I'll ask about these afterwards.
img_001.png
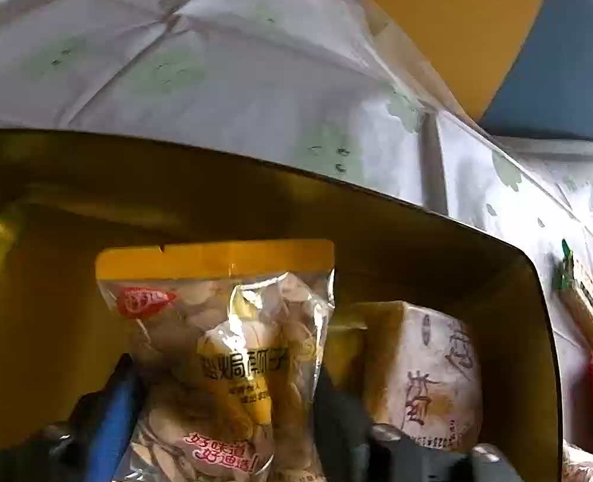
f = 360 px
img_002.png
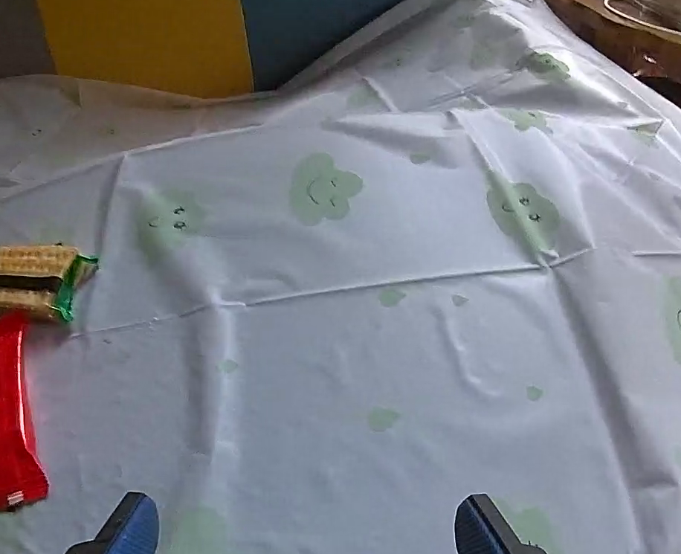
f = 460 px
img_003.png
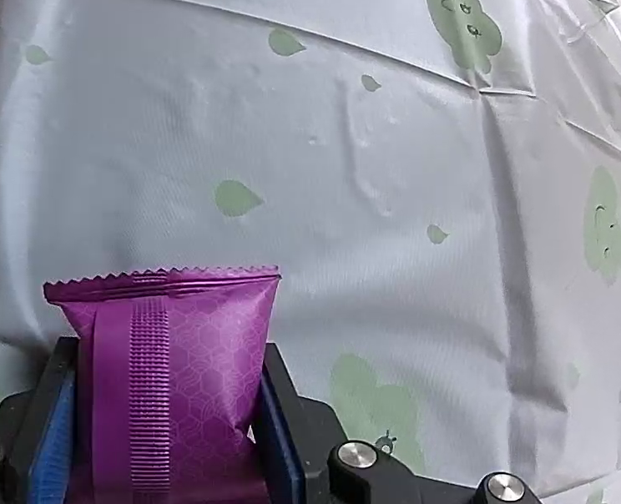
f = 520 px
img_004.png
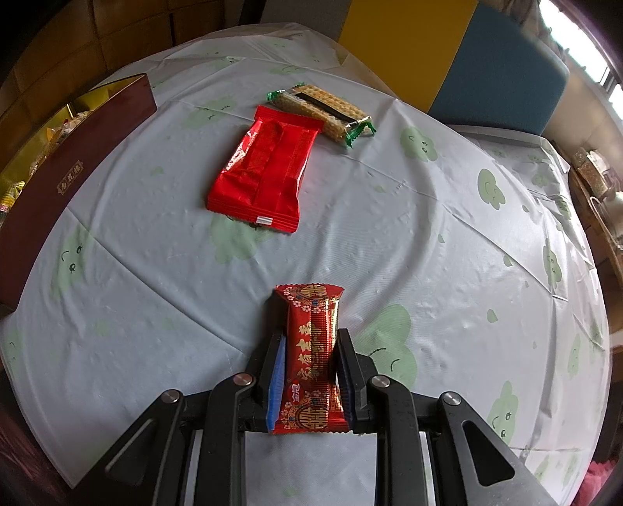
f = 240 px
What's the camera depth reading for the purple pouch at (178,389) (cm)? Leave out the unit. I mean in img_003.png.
9.5
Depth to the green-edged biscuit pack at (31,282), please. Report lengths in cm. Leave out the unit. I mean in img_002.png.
23.4
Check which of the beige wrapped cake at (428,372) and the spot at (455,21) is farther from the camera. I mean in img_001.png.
spot at (455,21)
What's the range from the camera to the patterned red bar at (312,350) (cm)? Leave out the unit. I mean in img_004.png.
10.7
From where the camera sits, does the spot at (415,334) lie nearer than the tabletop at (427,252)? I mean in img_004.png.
Yes
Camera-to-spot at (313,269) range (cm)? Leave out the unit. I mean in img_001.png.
9.6
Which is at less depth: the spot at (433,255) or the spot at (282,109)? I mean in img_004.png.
spot at (433,255)
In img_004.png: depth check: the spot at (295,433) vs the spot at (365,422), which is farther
spot at (295,433)
